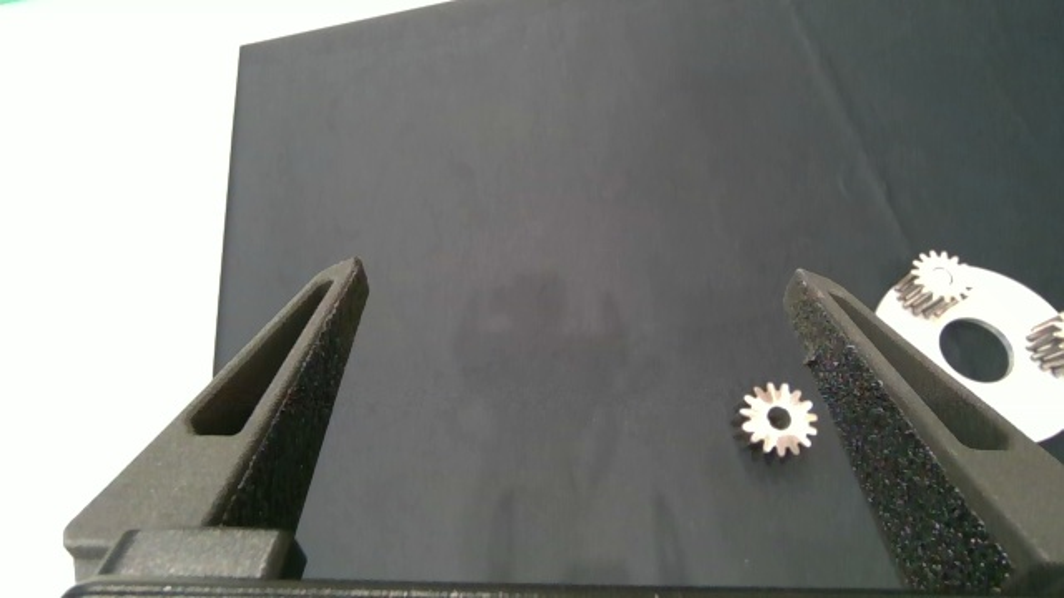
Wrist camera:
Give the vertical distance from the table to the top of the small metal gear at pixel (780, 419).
It reaches 3.1 centimeters.
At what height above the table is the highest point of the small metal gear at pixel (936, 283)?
Its top is 3.8 centimeters up.
